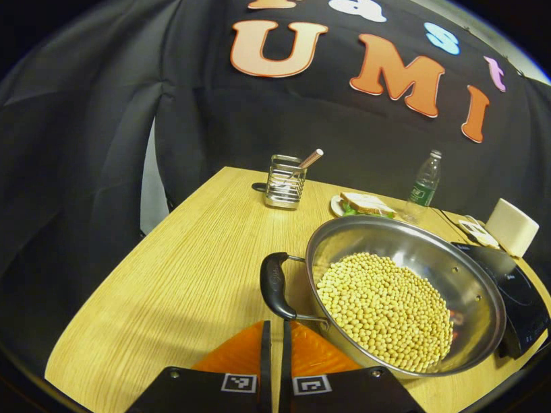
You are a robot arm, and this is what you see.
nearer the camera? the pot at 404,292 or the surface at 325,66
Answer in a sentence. Pretty sure it's the pot at 404,292.
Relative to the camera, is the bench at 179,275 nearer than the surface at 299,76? Yep
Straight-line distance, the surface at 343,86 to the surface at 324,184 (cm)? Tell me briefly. Around 38.9 centimetres, point to point.
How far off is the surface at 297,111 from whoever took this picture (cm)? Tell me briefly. Depth: 65.3 centimetres.
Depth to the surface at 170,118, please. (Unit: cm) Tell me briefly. About 61.6 centimetres from the camera.
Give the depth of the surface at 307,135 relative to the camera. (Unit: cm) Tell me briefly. Close to 69.3 centimetres.
